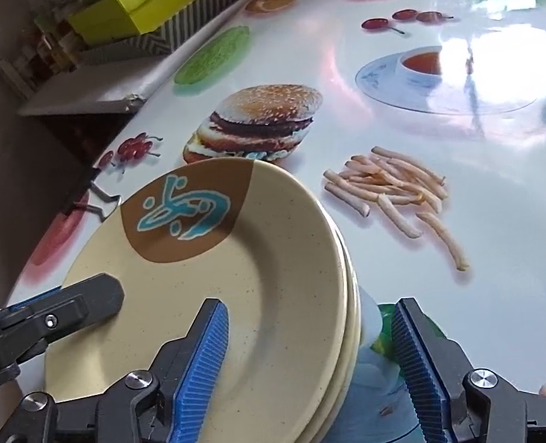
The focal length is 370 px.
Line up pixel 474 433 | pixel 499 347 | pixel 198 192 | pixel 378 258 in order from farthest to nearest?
pixel 198 192 > pixel 378 258 > pixel 499 347 > pixel 474 433

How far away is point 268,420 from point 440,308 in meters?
0.071

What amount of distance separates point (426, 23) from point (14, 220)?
3.548 feet

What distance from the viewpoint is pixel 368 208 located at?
15.8 centimetres

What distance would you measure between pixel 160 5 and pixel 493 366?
0.491 metres

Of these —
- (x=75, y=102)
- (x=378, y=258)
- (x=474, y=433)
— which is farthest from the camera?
(x=75, y=102)

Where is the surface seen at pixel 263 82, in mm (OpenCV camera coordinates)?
(-8, -101, 257)

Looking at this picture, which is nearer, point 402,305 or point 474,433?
point 474,433

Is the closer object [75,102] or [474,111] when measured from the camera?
[474,111]

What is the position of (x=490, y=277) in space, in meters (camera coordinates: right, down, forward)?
(0.078, 0.021, 0.116)

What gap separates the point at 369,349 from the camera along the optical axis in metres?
0.124

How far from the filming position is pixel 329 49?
0.810 ft

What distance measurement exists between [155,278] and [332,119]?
12.7 cm

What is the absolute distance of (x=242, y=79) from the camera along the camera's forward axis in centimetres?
27.4

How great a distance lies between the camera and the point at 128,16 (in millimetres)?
382

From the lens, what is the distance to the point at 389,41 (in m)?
0.224

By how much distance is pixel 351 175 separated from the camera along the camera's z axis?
6.79 inches

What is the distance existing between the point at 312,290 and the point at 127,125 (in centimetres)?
27.9

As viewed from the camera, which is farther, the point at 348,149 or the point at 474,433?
the point at 348,149

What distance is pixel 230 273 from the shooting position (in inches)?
5.62

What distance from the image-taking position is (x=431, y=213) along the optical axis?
0.143 meters

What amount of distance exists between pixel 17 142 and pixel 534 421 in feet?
3.664

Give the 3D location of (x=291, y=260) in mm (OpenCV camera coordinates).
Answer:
(6, 13, 126)
